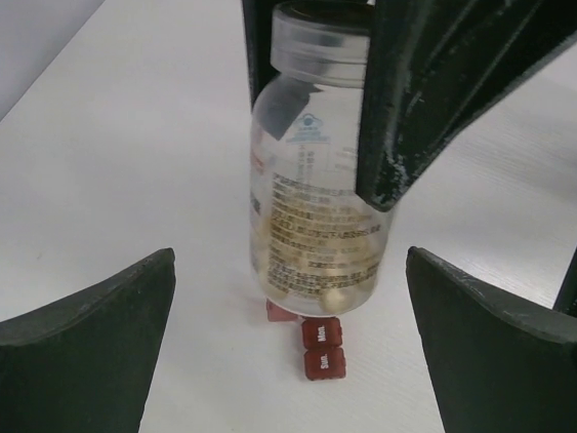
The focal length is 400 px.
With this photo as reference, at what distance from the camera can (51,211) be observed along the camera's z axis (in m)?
0.492

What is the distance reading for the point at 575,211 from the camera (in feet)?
1.418

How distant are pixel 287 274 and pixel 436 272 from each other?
47 millimetres

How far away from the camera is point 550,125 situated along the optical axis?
0.463 m

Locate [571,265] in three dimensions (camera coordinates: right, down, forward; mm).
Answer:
(302, 52, 419)

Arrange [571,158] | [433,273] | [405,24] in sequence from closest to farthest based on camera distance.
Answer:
1. [405,24]
2. [433,273]
3. [571,158]

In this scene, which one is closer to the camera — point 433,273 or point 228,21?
point 433,273

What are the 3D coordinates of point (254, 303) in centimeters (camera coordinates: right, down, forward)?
(-3.6, 9.3, 43.5)

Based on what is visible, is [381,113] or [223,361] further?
[223,361]

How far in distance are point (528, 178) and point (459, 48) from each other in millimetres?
429

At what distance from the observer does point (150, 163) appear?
0.499 meters

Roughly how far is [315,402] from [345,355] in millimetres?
55

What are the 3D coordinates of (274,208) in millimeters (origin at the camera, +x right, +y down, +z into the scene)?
(-4, -2, 120)

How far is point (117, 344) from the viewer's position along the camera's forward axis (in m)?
0.108

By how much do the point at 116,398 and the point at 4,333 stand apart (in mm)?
38

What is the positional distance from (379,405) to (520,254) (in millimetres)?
218

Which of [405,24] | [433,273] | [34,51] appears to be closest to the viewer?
[405,24]

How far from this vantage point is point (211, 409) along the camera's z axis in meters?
0.407

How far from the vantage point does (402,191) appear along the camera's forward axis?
0.352 feet

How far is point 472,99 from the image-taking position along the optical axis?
10.0 cm

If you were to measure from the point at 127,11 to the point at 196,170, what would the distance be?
0.286m

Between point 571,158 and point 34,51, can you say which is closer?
point 571,158

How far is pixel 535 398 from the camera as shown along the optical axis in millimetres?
69
